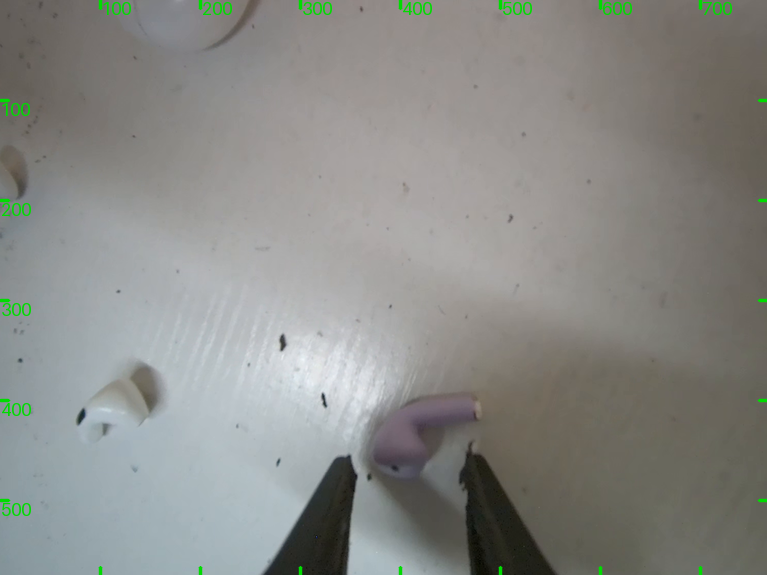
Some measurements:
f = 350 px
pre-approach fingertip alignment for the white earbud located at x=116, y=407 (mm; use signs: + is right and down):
(-91, -5)
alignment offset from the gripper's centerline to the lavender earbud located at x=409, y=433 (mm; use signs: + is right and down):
(+2, -6)
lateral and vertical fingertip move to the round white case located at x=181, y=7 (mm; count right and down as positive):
(-59, -107)
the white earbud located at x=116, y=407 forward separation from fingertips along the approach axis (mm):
19
